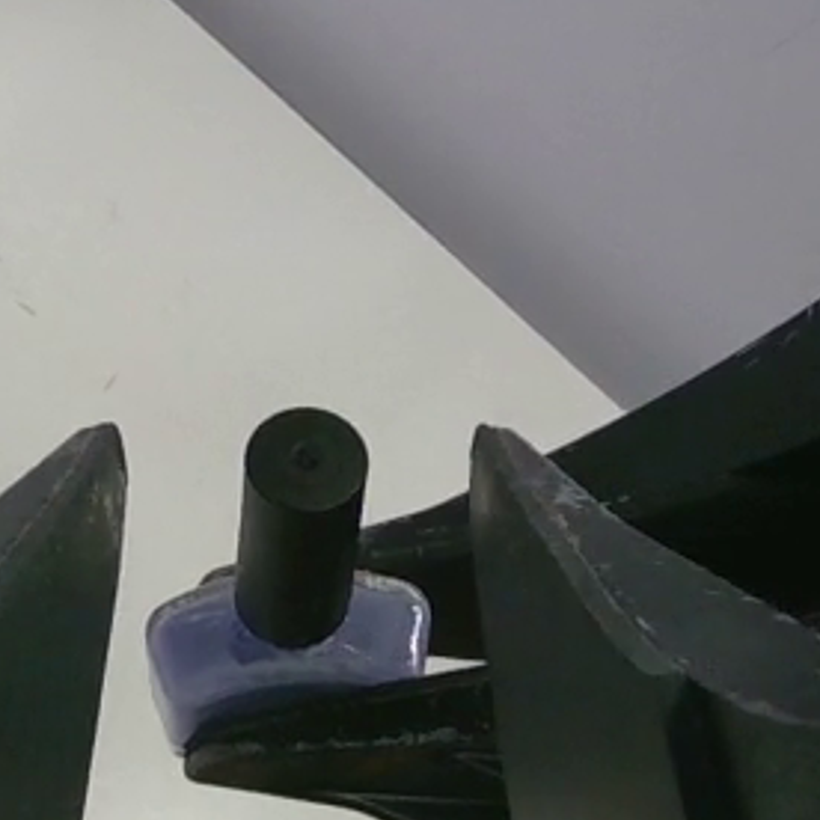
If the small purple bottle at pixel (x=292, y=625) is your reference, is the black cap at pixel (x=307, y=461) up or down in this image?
Up.
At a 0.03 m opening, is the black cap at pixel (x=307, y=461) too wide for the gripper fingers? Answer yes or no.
No.
